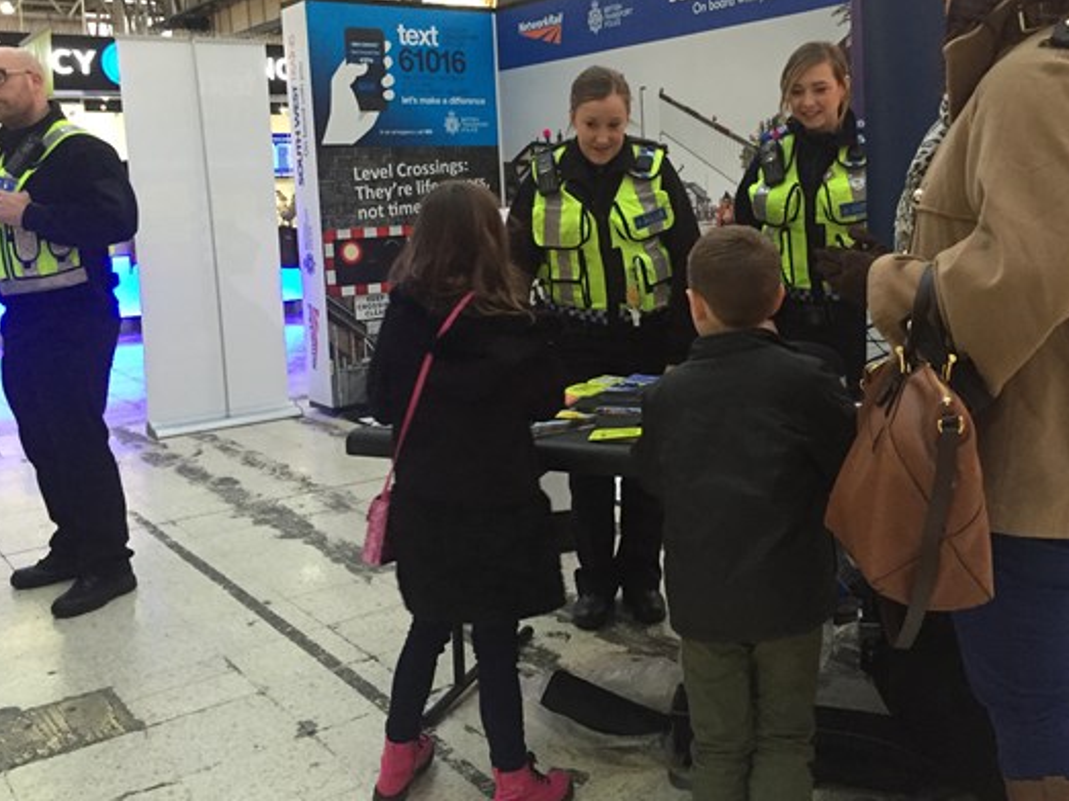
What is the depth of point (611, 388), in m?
2.539
